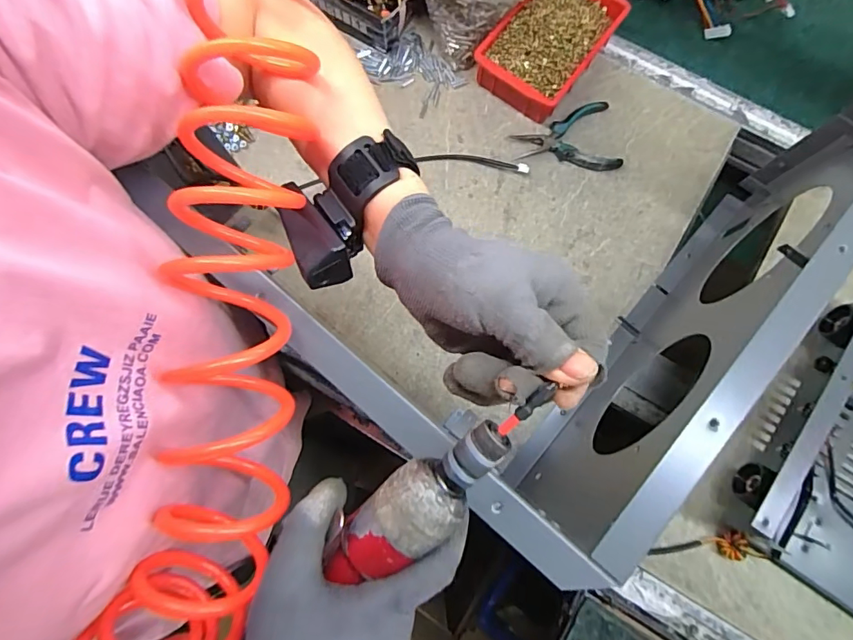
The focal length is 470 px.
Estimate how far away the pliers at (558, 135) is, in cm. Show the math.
Opposite edges: (511, 139), (623, 164)
Real span across the view: about 16.1 cm
Apparent span = sqrt((623 - 511)^2 + (164 - 139)^2) = 115 px
Distance from the camera = focal length * real span / apparent span = 470 * 16.1 / 115 = 65.8 cm
